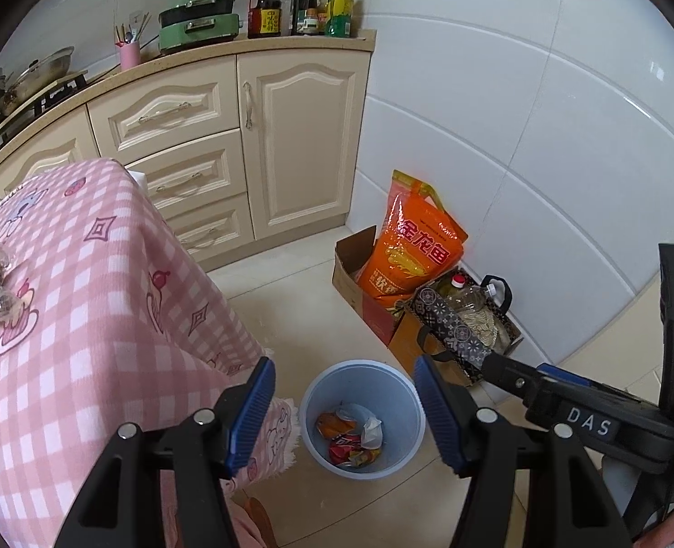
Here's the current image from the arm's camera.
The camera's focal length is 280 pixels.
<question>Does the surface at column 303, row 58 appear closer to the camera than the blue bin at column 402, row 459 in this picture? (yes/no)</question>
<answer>no</answer>
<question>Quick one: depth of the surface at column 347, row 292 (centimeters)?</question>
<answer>91.9 centimeters</answer>
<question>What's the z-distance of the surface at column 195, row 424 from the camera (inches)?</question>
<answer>2.6 inches</answer>
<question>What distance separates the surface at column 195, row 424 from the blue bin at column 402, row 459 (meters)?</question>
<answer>0.501 meters</answer>
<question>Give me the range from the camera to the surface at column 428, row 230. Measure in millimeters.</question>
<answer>735 millimeters</answer>
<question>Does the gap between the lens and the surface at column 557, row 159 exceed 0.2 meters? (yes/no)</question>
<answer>yes</answer>
